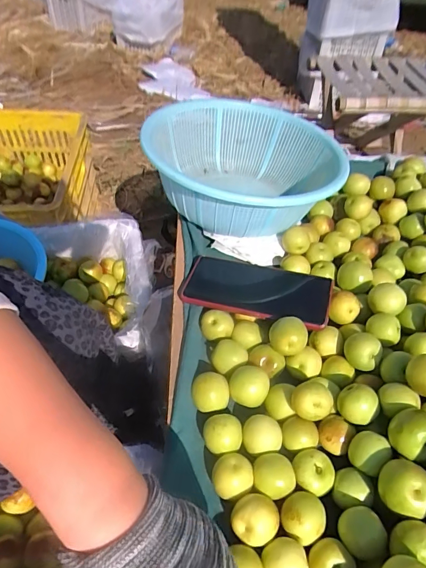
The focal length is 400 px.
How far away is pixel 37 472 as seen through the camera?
214 millimetres

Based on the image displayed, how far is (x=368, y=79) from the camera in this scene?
1252mm

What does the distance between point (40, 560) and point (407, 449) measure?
37.2 centimetres

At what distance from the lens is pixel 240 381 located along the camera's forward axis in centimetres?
38.8

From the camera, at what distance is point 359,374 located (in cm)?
41.1

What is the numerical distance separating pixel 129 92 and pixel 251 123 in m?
1.328

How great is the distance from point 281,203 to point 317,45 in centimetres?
134.1

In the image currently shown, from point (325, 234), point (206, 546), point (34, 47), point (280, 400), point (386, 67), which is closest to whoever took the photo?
point (206, 546)

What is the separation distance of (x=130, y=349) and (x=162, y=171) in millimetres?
267

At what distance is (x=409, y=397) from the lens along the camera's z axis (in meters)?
0.358

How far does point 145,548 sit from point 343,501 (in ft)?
0.640

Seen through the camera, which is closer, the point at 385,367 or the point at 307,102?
the point at 385,367

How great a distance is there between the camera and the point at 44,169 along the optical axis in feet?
3.305

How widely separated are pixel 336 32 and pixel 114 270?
4.878ft

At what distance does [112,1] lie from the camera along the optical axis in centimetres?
226.2

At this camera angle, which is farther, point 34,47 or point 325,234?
point 34,47

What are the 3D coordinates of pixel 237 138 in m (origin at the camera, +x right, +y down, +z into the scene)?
(0.039, -0.233, 0.643)

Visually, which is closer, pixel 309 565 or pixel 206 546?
pixel 206 546

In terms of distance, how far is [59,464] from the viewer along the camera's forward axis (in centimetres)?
21.3

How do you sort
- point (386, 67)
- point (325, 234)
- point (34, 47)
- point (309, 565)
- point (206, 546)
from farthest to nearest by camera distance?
point (34, 47) > point (386, 67) > point (325, 234) > point (309, 565) > point (206, 546)

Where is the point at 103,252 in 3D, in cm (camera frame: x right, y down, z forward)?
(-21.8, -6.2, 79.9)

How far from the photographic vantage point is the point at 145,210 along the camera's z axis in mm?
1119

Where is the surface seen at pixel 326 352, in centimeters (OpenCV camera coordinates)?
(12.3, 7.4, 43.4)
